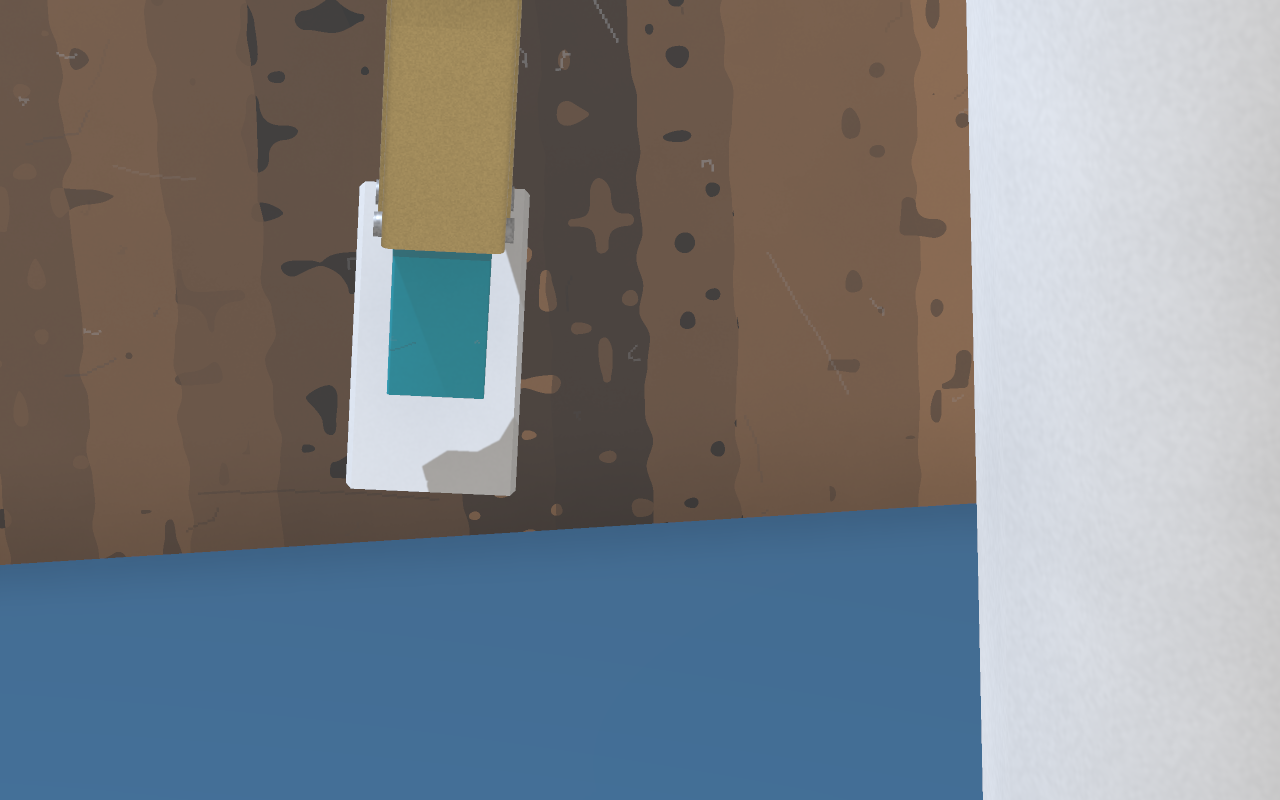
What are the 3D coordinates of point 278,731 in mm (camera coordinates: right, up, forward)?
(-101, -92, 1171)

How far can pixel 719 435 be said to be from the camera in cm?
129.3

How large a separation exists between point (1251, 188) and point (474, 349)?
46.5cm

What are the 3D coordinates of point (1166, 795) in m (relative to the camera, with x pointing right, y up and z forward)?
(0.042, -0.031, 0.334)

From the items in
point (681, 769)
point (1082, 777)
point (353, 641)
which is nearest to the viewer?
point (1082, 777)

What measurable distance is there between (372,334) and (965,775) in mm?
381

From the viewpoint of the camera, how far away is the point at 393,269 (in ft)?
2.507

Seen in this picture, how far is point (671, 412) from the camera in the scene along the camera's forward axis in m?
1.289

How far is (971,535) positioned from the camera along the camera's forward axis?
1284 millimetres

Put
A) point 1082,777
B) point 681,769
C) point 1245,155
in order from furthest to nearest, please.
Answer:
point 681,769 > point 1082,777 > point 1245,155

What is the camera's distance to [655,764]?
1.142m

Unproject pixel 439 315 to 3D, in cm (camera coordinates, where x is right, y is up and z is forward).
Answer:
(-3.7, 1.5, 76.9)

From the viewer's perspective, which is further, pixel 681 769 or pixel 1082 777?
pixel 681 769

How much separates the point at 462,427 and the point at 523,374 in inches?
19.19

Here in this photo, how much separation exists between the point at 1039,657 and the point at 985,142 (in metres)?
0.042

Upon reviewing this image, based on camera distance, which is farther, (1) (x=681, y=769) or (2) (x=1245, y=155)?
(1) (x=681, y=769)

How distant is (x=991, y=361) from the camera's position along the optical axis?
0.344m

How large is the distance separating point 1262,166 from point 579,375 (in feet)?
3.189

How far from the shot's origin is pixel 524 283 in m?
0.794

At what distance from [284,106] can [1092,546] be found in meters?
0.929

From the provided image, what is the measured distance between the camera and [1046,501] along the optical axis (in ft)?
1.105

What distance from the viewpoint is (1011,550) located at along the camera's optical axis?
0.343 m
